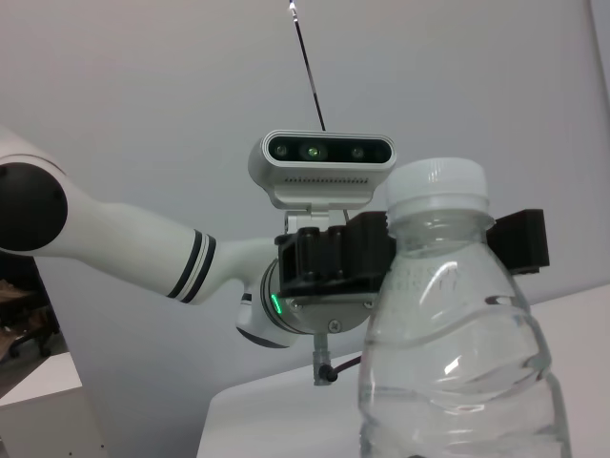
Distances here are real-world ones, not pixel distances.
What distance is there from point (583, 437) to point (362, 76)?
463 millimetres

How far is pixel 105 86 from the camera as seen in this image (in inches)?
27.38

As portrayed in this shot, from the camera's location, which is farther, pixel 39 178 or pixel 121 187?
pixel 121 187

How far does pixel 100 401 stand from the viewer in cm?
76.4

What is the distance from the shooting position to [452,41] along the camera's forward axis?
72.1 cm

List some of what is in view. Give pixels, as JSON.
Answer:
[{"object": "bottle", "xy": [457, 363]}]

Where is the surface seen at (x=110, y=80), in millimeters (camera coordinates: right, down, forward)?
(-240, -179, 695)

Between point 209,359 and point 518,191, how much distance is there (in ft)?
1.525

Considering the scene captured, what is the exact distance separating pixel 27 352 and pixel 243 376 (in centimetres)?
235.9

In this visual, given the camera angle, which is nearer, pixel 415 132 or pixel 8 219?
pixel 8 219

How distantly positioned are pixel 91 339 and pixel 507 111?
0.608 metres

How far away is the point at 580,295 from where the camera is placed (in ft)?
2.556

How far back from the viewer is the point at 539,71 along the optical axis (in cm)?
73.4

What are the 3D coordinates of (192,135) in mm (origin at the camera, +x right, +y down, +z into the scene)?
(-148, -117, 716)

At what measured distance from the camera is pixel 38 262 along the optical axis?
72.7cm

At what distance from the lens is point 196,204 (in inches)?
28.80

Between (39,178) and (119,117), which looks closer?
(39,178)

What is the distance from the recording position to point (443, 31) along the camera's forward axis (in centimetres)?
71.9
